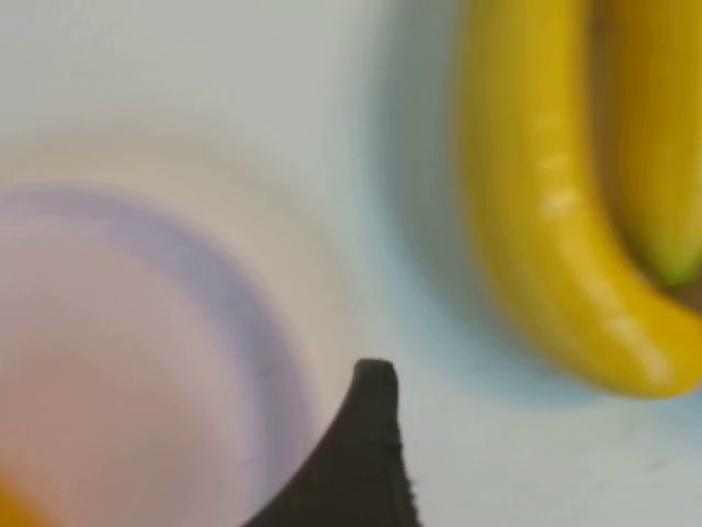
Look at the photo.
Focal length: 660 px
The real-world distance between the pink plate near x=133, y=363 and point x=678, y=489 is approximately 7.6 inches.
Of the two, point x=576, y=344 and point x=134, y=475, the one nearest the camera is point x=576, y=344.
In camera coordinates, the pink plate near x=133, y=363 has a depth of 9.1 inches.
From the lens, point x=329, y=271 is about 9.0 inches away.
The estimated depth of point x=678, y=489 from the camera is 9.0 inches.
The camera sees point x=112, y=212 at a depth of 8.9 inches.
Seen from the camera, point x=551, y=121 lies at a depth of 7.0 inches.
